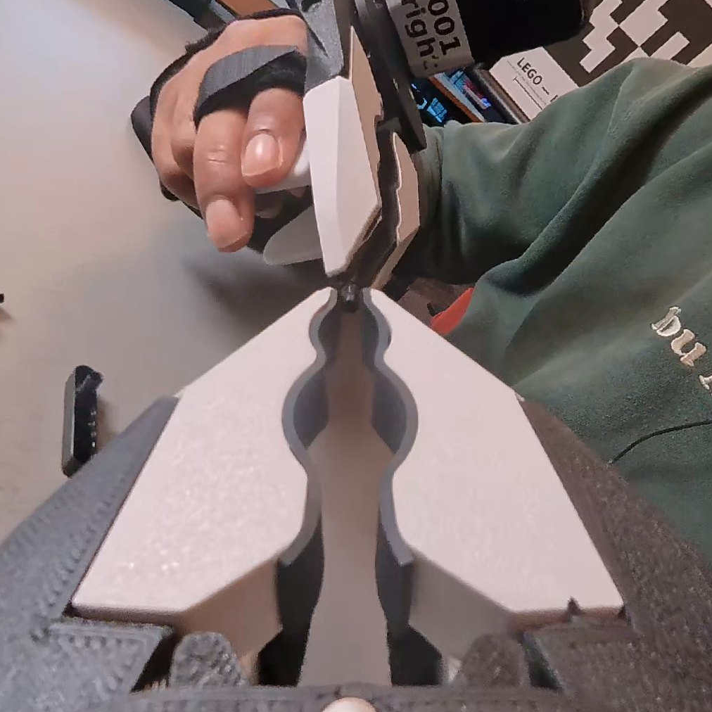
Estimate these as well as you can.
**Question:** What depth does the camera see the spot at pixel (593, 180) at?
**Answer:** Roughly 36.6 centimeters

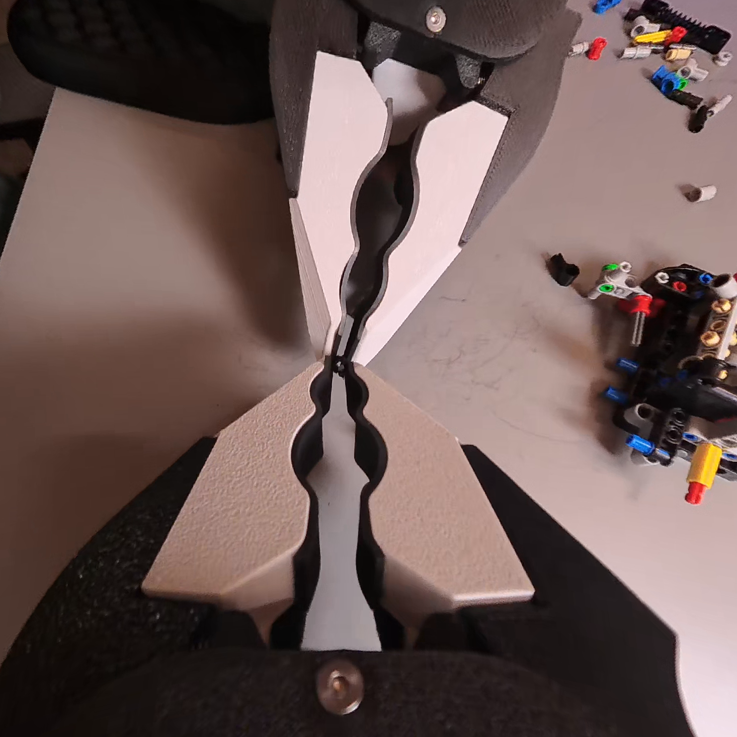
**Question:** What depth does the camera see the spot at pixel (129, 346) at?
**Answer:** Roughly 18.8 centimeters

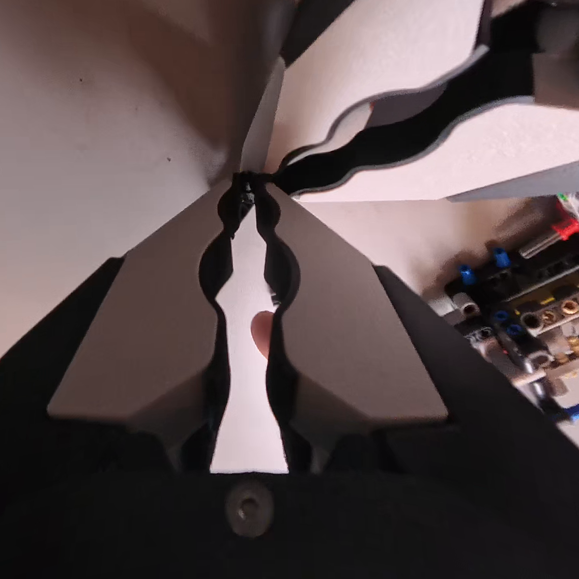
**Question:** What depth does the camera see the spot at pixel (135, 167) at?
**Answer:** Roughly 14.5 centimeters

